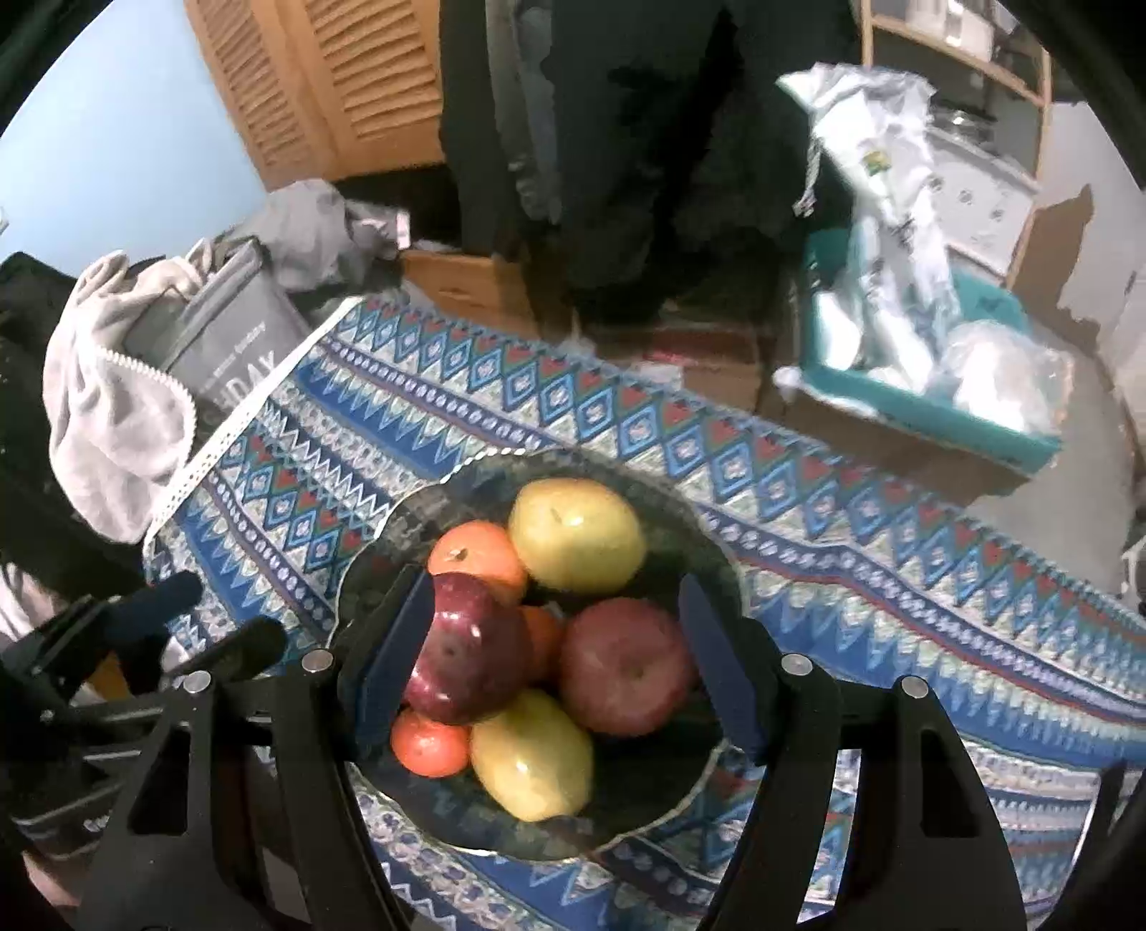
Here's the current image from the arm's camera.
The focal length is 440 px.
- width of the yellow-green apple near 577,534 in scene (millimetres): 75
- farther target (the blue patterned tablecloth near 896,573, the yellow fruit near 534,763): blue patterned tablecloth
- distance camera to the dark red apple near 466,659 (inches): 6.6
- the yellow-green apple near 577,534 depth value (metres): 0.225
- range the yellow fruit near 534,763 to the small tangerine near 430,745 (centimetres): 5.9
